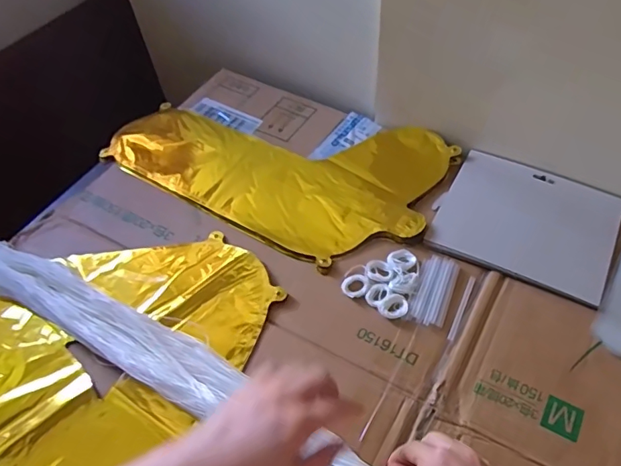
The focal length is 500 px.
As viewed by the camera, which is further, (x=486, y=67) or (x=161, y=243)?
(x=486, y=67)

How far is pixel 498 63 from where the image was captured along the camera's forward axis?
2.181 feet

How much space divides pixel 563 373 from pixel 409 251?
7.81 inches

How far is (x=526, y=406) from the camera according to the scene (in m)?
0.43

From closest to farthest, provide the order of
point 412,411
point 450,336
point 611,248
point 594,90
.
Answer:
1. point 412,411
2. point 450,336
3. point 611,248
4. point 594,90

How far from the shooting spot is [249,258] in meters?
0.54

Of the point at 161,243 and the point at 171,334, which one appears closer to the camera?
the point at 171,334

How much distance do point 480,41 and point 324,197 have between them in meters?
0.29

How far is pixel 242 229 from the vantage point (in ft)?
1.91

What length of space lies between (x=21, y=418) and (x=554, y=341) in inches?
19.94

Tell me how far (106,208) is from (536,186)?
51.3 centimetres

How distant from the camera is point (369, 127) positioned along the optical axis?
689 millimetres

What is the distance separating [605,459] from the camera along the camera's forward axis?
39.6 cm

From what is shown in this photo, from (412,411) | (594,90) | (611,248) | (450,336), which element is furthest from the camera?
(594,90)

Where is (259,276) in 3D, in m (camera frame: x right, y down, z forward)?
(-0.051, 0.048, 0.529)

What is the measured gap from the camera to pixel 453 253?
0.54 metres

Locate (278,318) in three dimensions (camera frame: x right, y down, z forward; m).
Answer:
(-0.031, 0.088, 0.500)

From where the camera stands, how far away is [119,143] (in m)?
0.69

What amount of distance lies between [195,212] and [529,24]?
18.69 inches

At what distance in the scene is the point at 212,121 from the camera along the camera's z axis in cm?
70.2

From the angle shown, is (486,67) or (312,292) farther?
(486,67)

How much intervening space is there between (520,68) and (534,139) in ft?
0.31

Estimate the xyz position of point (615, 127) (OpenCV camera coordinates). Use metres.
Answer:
(0.397, -0.135, 0.634)
